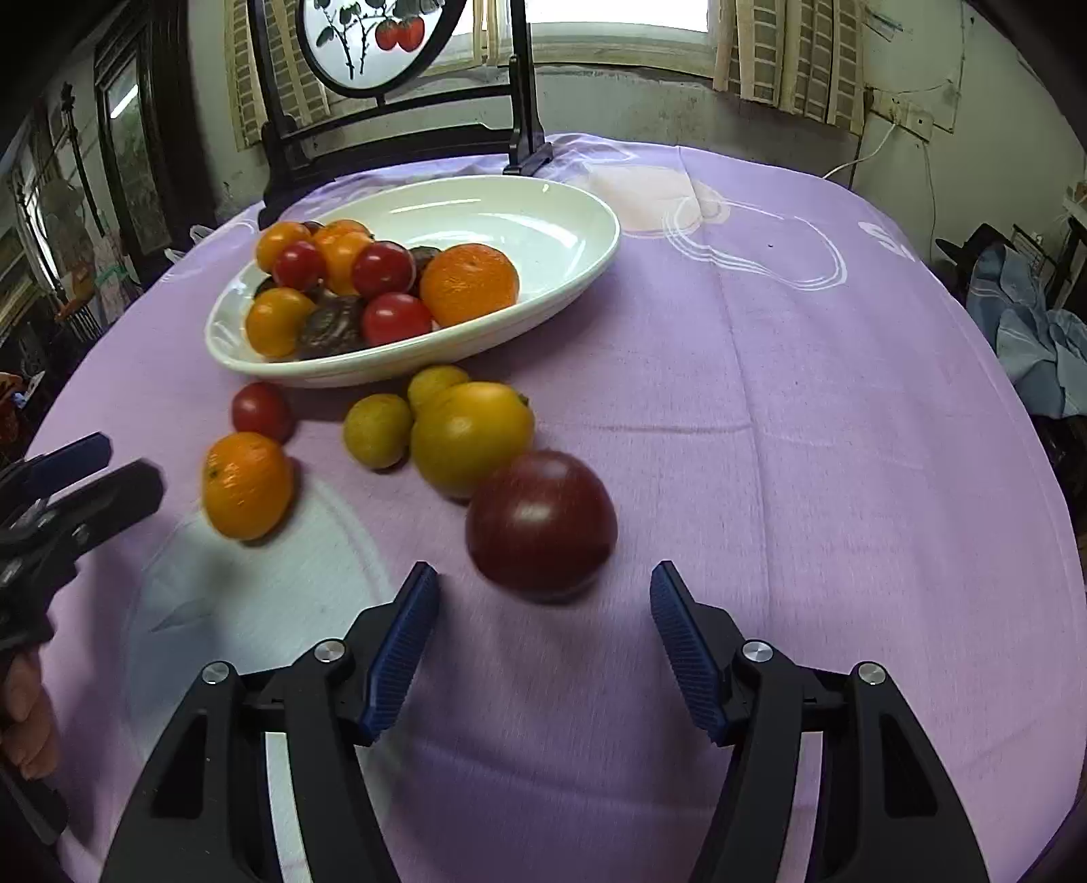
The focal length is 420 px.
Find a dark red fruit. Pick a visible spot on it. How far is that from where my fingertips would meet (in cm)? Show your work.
Where the fingertips would meet: pixel (549, 577), depth ≈ 12.9 cm
Dark red fruit: pixel (541, 528), depth ≈ 10.0 cm
Forward = object depth - fingertip depth = 10.0 - 12.9 = -2.9 cm
Right of the fingertips ≈ -0.2 cm
Down from the fingertips ≈ -2.0 cm
Distance = √(forward² + right² + down²) = √((-2.9)² + (-0.2)² + (-2.0)²) = 3.5 cm
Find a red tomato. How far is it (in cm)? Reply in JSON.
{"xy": [390, 317], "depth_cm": 15.7}
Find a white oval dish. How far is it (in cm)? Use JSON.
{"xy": [560, 237], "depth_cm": 24.1}
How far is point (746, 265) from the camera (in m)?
0.225
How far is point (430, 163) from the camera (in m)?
0.405
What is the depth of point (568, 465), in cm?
11.0
